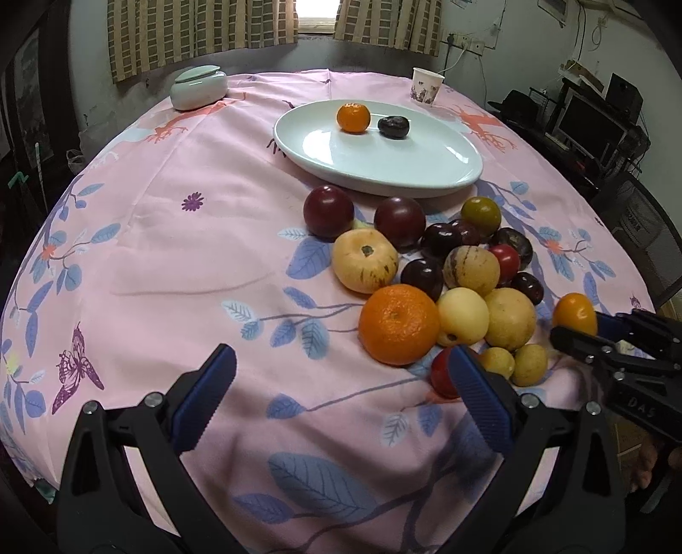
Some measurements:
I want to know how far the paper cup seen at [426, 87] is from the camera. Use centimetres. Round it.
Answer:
about 44cm
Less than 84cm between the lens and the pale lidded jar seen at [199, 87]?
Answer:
yes
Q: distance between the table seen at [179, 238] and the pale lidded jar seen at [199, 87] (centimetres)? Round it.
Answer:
about 44cm
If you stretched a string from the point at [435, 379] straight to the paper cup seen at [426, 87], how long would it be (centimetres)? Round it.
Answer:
about 57cm
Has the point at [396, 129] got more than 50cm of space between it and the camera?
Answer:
no
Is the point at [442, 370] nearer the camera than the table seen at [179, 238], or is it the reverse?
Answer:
the point at [442, 370]
